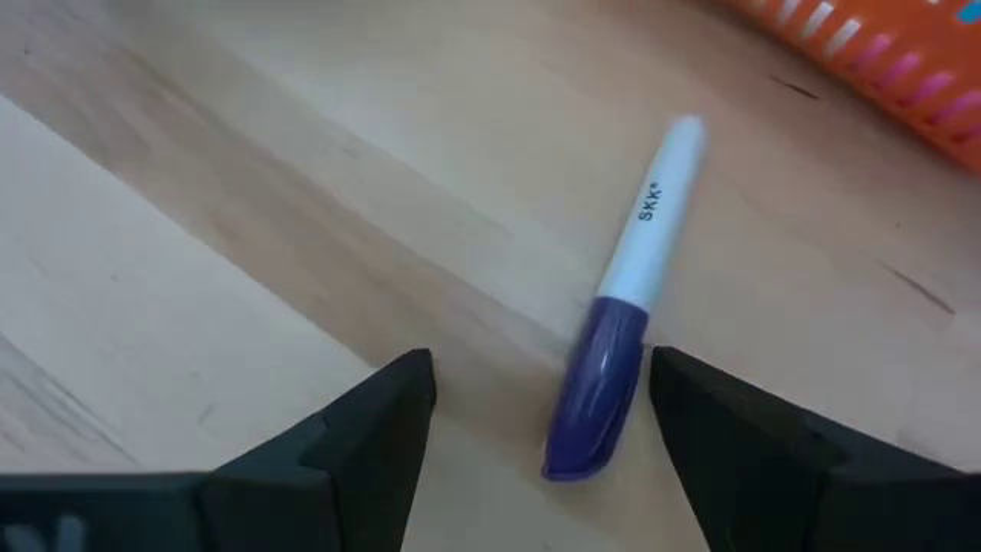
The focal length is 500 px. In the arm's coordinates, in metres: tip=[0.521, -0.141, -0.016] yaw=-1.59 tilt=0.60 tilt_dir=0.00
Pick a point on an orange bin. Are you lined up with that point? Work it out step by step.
Orange bin: pixel (874, 62)
Where the gripper would land if lowered straight down: (541, 363)
Error right in the image ≈ 0.075 m
Error up in the image ≈ 0.065 m
Image right, in the arm's axes = (cos(yaw), sin(yaw)) = (cos(-1.59), sin(-1.59)) = (-0.019, -1.000)
Image up, in the arm's axes = (-sin(yaw), cos(yaw)) = (1.000, -0.019)
Move = error right × image right + error up × image up = 0.075 × (-0.019, -1.000) + 0.065 × (1.000, -0.019) = (0.064, -0.076) m
Target = tip + move = (0.521, -0.141) + (0.064, -0.076) = (0.585, -0.217) m
Length of the move = √(0.064² + (-0.076)²) = 0.099 m
Lined up (within 0.02 m)? 0.099 ≥ 0.02, so no
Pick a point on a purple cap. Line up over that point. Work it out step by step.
Purple cap: pixel (623, 313)
Where the gripper would land if lowered straight down: (541, 363)
Error right in the image ≈ 0.015 m
Error up in the image ≈ 0.008 m
Image right, in the arm's axes = (cos(yaw), sin(yaw)) = (cos(-1.59), sin(-1.59)) = (-0.019, -1.000)
Image up, in the arm's axes = (-sin(yaw), cos(yaw)) = (1.000, -0.019)
Move = error right × image right + error up × image up = 0.015 × (-0.019, -1.000) + 0.008 × (1.000, -0.019) = (0.008, -0.015) m
Target = tip + move = (0.521, -0.141) + (0.008, -0.015) = (0.529, -0.156) m
Length of the move = √(0.008² + (-0.015)²) = 0.017 m
Lined up to begin with (within 0.02 m)? 0.017 < 0.02, so yes
